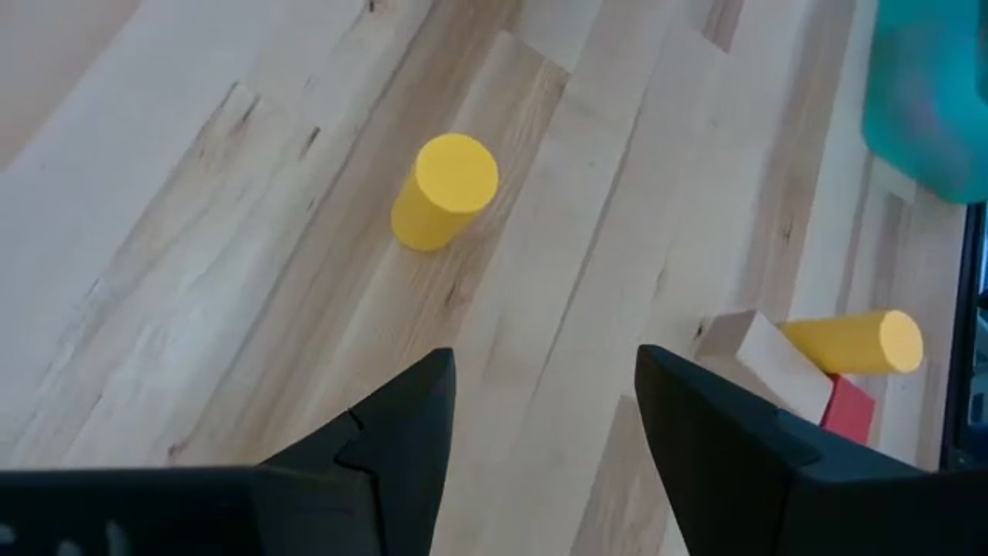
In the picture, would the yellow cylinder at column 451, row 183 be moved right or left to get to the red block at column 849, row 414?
right
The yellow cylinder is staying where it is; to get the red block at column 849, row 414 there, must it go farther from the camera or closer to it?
closer
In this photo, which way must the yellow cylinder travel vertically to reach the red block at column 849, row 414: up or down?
down
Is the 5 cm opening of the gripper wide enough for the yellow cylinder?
yes
